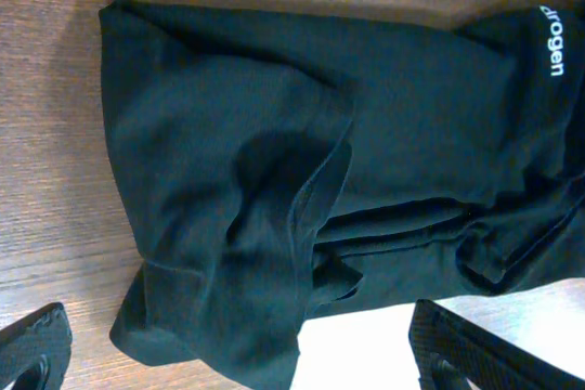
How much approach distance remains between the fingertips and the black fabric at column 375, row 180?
0.144 m ahead.
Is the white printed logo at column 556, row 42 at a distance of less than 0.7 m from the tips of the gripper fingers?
Yes.
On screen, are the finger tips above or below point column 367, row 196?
The finger tips appear below point column 367, row 196 in the image.
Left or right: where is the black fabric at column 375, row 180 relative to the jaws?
Right for the black fabric at column 375, row 180.
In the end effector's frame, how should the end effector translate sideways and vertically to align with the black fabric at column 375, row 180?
Move 0.089 m right and 0.021 m down.
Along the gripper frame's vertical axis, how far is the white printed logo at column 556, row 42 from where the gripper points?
Shift 0.062 m up.
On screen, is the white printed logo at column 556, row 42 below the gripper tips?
No.
